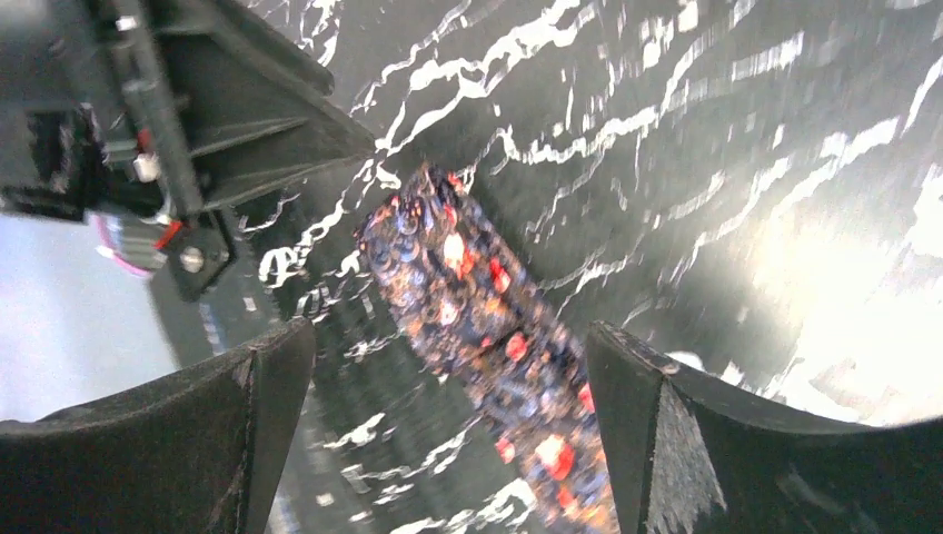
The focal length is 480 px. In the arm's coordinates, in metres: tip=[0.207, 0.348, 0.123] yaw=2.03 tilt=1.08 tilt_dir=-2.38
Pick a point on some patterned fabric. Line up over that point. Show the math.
Patterned fabric: at (483, 328)
Where the gripper would land: (554, 330)
Error right in the picture: about -0.025 m
Error up in the picture: about 0.000 m
Picture right, in the arm's axes = (cos(yaw), sin(yaw)) = (cos(2.03), sin(2.03)) = (-0.443, 0.896)
Picture up, in the arm's axes = (-sin(yaw), cos(yaw)) = (-0.896, -0.443)
Move = error right * picture right + error up * picture up = -0.025 * (-0.443, 0.896) + 0.000 * (-0.896, -0.443) = (0.011, -0.022) m
Target = tip + move = (0.207, 0.348) + (0.011, -0.022) = (0.218, 0.326) m
Distance to move = sqrt(0.011^2 + (-0.022)^2) = 0.025 m
Lined up already (within 0.02 m)? 0.025 >= 0.02, so no
